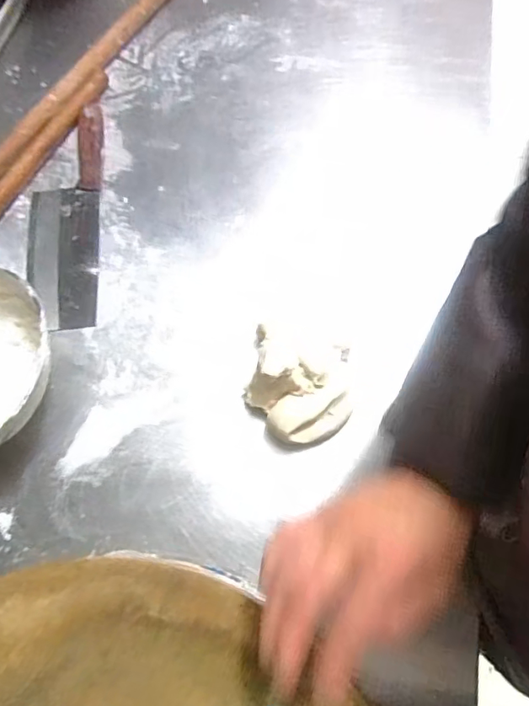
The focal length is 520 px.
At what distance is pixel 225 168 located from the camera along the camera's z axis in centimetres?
65.3

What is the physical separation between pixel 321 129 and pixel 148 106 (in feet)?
0.754

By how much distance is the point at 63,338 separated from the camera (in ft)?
1.866

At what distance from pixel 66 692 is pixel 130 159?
0.569 meters

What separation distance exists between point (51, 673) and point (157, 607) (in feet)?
0.273

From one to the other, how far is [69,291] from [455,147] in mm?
516

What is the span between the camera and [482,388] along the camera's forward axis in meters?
0.331

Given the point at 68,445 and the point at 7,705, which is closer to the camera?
the point at 7,705

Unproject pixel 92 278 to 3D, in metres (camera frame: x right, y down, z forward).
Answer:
(-0.197, -0.085, 0.595)

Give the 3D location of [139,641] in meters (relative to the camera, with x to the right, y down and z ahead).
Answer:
(-0.089, 0.204, 0.368)

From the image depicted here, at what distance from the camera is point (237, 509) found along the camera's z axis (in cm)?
50.3

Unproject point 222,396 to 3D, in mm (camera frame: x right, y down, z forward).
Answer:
(-44, 45, 544)

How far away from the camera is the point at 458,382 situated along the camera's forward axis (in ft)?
1.122

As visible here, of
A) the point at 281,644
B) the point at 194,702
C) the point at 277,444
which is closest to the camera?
the point at 281,644

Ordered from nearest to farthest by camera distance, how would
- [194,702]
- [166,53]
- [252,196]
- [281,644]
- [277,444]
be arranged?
[281,644] < [194,702] < [277,444] < [252,196] < [166,53]

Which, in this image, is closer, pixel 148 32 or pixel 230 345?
pixel 230 345

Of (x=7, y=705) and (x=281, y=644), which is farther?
(x=7, y=705)

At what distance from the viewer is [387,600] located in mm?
294

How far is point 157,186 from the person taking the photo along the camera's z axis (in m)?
0.643

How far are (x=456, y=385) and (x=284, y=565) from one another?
16.0 cm

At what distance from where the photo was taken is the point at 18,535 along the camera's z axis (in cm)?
49.6

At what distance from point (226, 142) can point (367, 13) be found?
0.300 m

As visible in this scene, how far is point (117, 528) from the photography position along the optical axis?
1.630ft
